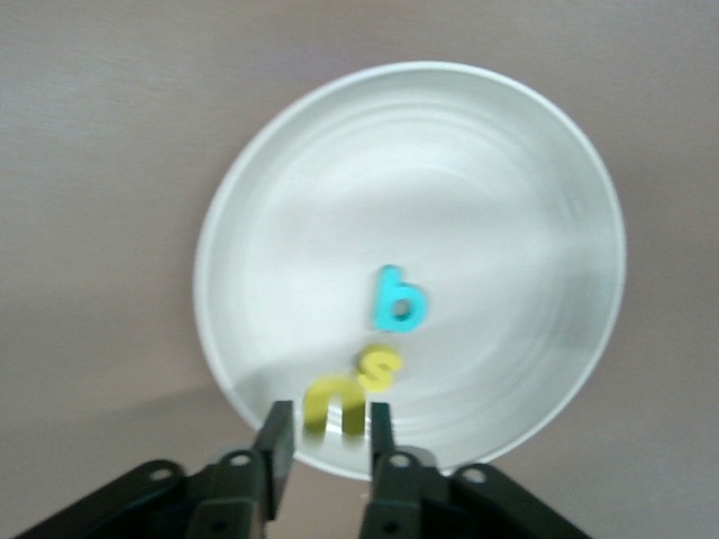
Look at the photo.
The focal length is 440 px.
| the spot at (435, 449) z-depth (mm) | 235 |
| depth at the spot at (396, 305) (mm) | 217 |
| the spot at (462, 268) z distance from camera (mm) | 219 |
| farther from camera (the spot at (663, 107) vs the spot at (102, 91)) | spot at (663, 107) |
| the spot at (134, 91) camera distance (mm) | 184 |
